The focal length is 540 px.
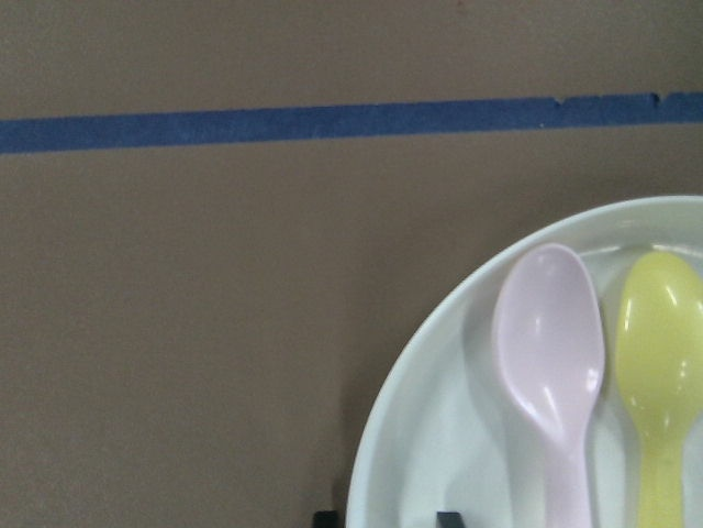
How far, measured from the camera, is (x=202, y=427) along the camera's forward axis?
158 mm

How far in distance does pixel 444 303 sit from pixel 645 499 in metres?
0.08

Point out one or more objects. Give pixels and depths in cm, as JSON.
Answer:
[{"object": "plate", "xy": [439, 462], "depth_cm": 15.6}]

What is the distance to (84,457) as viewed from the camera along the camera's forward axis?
15.6 cm

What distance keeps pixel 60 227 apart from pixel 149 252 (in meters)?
0.03

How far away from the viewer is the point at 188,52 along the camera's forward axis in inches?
6.17

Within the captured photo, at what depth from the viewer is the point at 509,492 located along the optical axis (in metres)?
0.16

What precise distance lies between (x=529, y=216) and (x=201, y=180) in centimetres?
9.9

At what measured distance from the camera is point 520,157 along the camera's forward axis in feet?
0.54

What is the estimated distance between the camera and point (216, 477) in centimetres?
15.8

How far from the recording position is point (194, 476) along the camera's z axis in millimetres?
158

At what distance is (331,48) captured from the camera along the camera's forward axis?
16.1 cm

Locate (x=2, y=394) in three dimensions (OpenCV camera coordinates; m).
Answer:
(-0.115, 0.038, 0.155)

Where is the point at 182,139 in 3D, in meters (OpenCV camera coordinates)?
(-0.063, -0.037, 0.157)

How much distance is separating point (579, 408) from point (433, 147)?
8.8 centimetres
